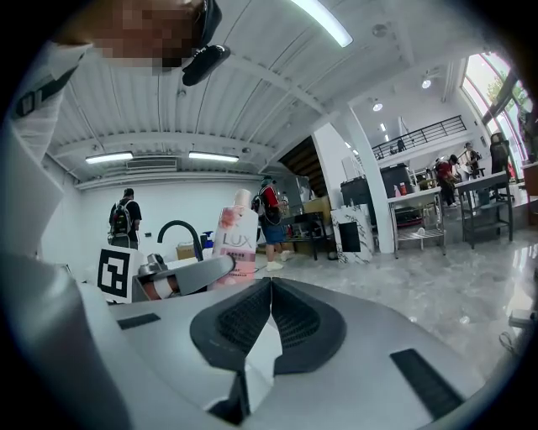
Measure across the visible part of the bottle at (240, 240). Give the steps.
Physical size ≈ 6.2 cm
Opposite edges: (215, 238), (256, 242)
Size in pixels = √((256 - 215)² + (242 - 238)²) = 41 px
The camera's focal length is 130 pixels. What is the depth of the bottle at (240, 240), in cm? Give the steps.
Distance from the camera = focal length × physical size / size in pixels = 130 × 6.2 / 41 = 19.7 cm
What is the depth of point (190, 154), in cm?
229.7
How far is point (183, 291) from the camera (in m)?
0.120
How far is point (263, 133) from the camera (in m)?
2.656
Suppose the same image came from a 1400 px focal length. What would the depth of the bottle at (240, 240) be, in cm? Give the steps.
Distance from the camera = focal length × physical size / size in pixels = 1400 × 6.2 / 41 = 211.7 cm
